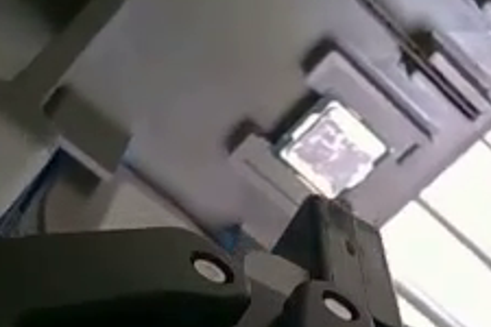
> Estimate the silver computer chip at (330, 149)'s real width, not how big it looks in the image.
0.035 metres.
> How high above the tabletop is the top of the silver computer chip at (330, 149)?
0.020 metres.
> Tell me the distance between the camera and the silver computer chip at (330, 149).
0.350 metres.
